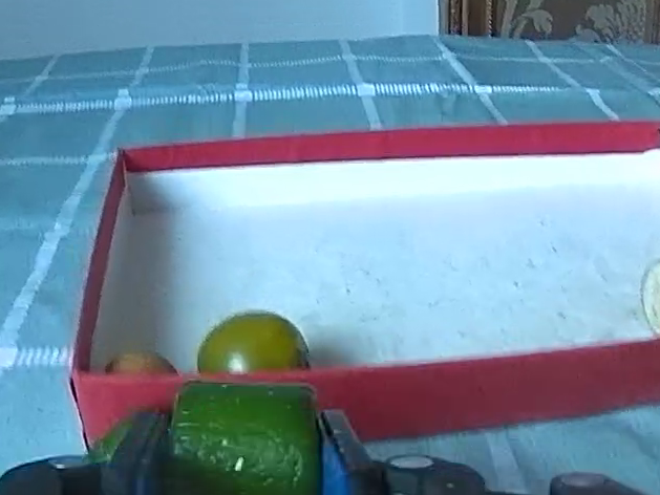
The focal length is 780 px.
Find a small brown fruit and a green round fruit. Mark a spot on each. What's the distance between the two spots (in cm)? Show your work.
Small brown fruit: at (139, 363), depth ~ 24.0 cm
Green round fruit: at (254, 345), depth ~ 24.0 cm
Difference across the image ~ 3.6 cm
Depth difference = 24.0 - 24.0 = 0.0 cm
Total distance = sqrt(difference across the image**2 + depth difference**2) = sqrt(3.6**2 + 0.0**2) = 3.6 cm
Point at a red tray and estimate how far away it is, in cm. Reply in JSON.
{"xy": [477, 387], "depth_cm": 22.7}
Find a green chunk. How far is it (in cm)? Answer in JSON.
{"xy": [238, 473], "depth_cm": 13.2}
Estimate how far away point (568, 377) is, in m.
0.228
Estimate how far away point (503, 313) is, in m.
0.300
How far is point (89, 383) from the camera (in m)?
0.221
